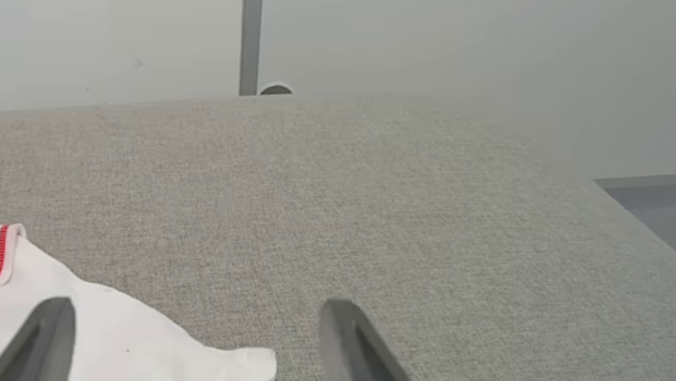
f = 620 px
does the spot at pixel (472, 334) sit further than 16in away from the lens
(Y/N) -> N
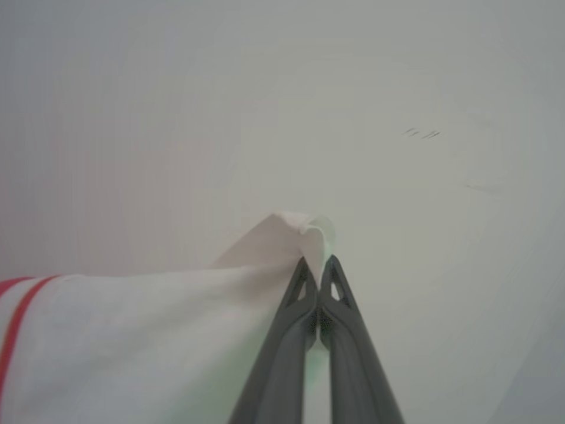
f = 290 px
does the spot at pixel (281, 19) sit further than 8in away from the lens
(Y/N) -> Y
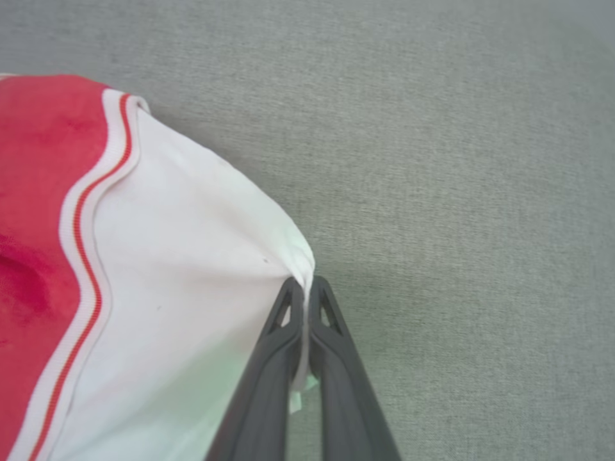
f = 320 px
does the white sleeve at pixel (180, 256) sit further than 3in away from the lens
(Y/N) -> Y
